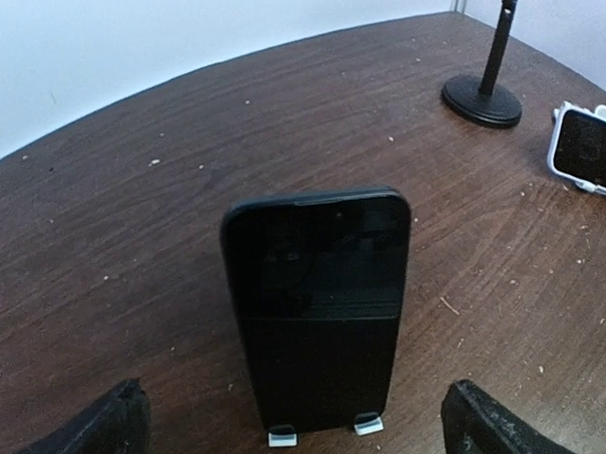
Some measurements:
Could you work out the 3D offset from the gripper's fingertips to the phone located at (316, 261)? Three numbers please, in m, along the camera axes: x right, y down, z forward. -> (0.008, -0.037, 0.043)
